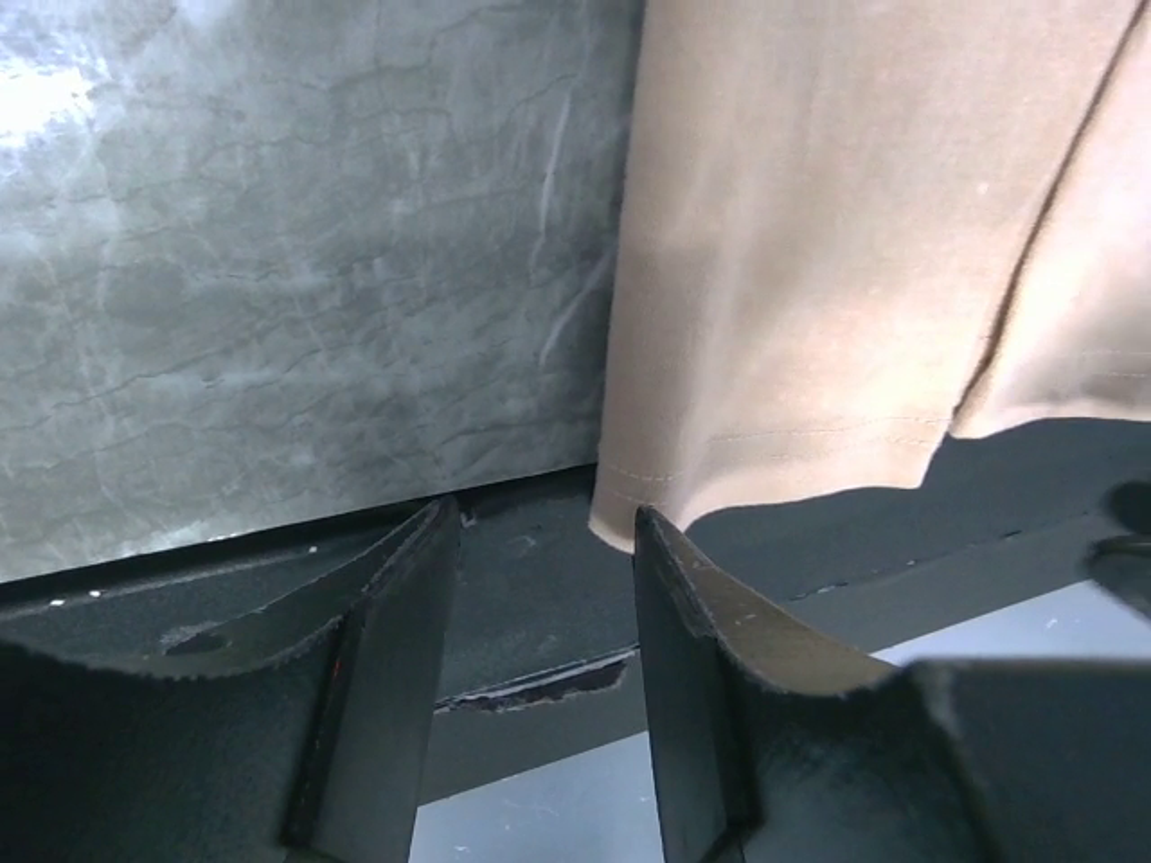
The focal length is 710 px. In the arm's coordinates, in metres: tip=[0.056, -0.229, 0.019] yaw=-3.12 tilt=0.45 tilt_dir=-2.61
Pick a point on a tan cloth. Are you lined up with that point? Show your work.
Tan cloth: at (889, 198)
Going straight down, the gripper lands at: (525, 482)
Offset right in the image ≈ 0.076 m
Offset up in the image ≈ 0.057 m
Image right, in the arm's axes = (cos(yaw), sin(yaw)) = (cos(-3.12), sin(-3.12)) = (-1.000, -0.022)
Image up, in the arm's axes = (-sin(yaw), cos(yaw)) = (0.022, -1.000)
Move = offset right * image right + offset up * image up = 0.076 * (-1.000, -0.022) + 0.057 * (0.022, -1.000) = (-0.075, -0.059) m
New position = tip + move = (0.056, -0.229) + (-0.075, -0.059) = (-0.019, -0.288) m
Length of the move = sqrt((-0.075)^2 + (-0.059)^2) = 0.095 m
Lined up (within 0.02 m)? 0.095 >= 0.02, so no
